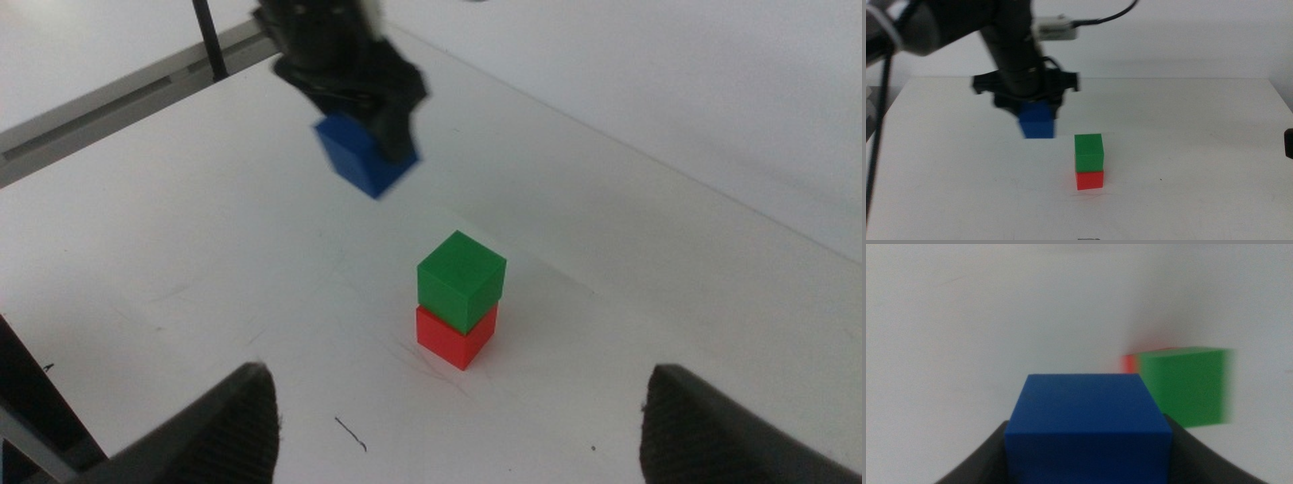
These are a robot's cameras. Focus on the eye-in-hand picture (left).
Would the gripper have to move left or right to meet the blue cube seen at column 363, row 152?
left

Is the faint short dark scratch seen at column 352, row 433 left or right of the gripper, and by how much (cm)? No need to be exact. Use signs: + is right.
-7

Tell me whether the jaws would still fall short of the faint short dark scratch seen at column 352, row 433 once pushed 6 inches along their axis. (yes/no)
yes

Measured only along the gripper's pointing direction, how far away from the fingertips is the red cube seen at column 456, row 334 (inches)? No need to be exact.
13

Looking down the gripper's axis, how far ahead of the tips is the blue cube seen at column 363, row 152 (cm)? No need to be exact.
29

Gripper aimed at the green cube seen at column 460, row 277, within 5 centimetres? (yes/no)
no

